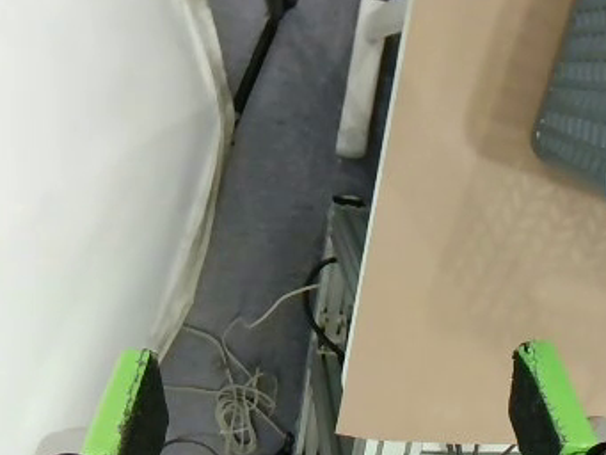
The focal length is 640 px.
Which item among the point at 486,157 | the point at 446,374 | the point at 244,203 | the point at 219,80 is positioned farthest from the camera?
the point at 244,203

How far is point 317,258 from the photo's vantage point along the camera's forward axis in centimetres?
136.8

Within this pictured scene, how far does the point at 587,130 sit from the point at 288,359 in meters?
1.17

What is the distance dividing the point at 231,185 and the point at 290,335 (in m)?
0.35

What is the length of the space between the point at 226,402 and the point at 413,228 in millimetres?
1106

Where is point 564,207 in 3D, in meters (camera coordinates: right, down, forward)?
(0.185, -0.013, 0.432)

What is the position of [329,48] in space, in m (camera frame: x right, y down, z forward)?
(0.050, -0.356, 1.254)

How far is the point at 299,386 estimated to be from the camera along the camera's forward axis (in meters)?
1.44

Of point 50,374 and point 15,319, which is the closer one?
point 15,319

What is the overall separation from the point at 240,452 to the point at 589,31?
4.357 ft

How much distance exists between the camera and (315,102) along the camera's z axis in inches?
50.47

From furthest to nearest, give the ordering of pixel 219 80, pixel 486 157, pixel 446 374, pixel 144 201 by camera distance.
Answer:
1. pixel 219 80
2. pixel 144 201
3. pixel 446 374
4. pixel 486 157

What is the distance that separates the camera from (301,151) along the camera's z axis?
1.31 metres

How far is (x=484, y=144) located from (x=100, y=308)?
48.3cm

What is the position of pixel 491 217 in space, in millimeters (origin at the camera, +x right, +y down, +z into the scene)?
(129, -6, 432)

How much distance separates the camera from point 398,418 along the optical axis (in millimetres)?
469

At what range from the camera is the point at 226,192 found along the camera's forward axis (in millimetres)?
1324

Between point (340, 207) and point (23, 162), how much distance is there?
89.4 cm

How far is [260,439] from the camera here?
4.788 ft

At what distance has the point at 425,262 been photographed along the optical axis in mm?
438

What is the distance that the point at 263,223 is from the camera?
1.34 m

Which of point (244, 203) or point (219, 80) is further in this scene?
point (244, 203)

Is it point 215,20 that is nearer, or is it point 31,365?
point 31,365
